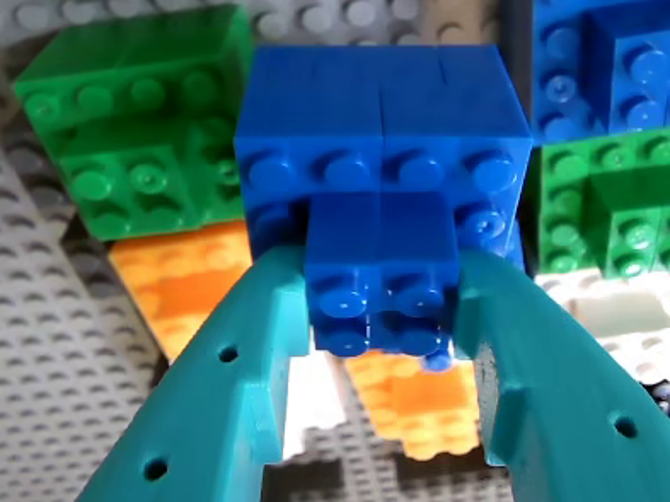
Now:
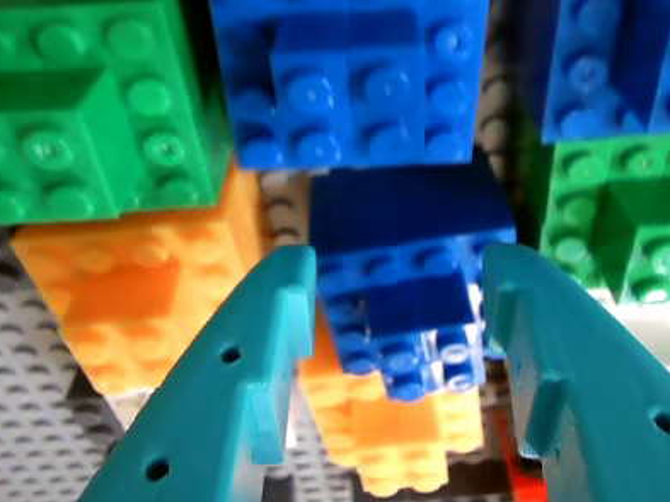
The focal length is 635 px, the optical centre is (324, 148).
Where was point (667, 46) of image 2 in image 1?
[614, 65]
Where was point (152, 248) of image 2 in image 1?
[222, 253]
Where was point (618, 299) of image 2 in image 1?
[605, 275]
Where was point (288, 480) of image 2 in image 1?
[337, 463]
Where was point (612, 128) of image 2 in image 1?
[587, 131]
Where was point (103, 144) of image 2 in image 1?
[181, 167]
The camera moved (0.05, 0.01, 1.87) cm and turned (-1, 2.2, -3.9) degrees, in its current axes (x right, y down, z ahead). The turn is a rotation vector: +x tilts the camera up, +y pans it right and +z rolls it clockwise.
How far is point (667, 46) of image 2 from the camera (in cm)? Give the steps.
Match in image 1: (614, 65)
Lens distortion: small
Without the rotation = (614, 65) rotated by (1, -2.2, 3.9) degrees = (591, 74)
Shift in x = 591 - 667 = -76 px
Pixels from centre = 591 - 324 = 267 px
Depth = (focal length * move right - pixels from centre * move ahead) / shift = (635 * 0.05 - 267 * 1.87) / (-76) = (31.75 - 499.29) / (-76) = -467.54 / (-76) = 6.2 cm
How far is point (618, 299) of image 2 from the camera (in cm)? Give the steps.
Match in image 1: (605, 275)
Lens distortion: small
Without the rotation = (605, 275) rotated by (1, -2.2, 3.9) degrees = (567, 279)
Shift in x = 567 - 618 = -51 px
Pixels from centre = 567 - 324 = 243 px
Depth = (focal length * move right - pixels from centre * move ahead) / shift = (635 * 0.05 - 243 * 1.87) / (-51) = (31.75 - 454.41) / (-51) = -422.66 / (-51) = 8.3 cm
